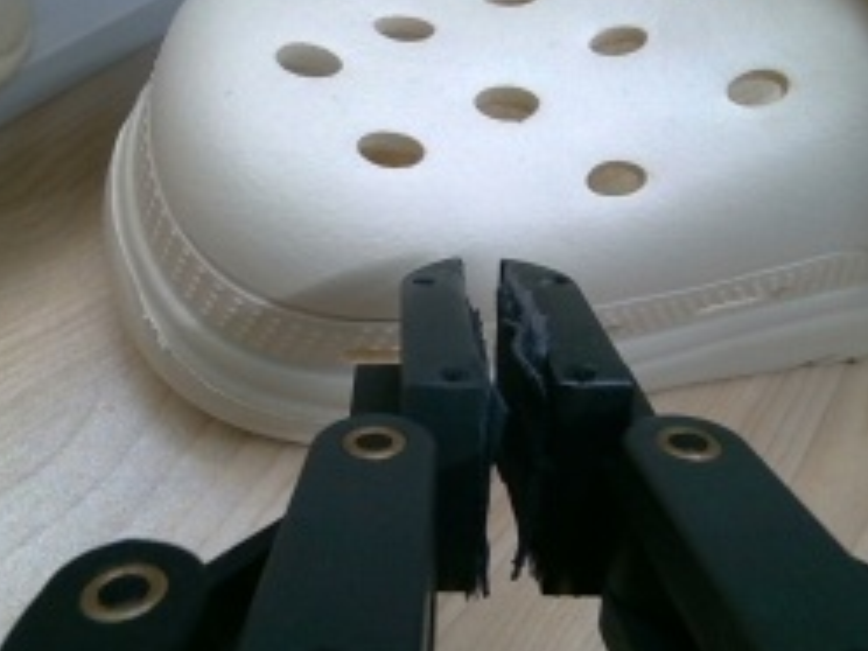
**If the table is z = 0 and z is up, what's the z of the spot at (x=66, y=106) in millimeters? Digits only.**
0

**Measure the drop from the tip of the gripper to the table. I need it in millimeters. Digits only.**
53

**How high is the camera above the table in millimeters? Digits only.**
150

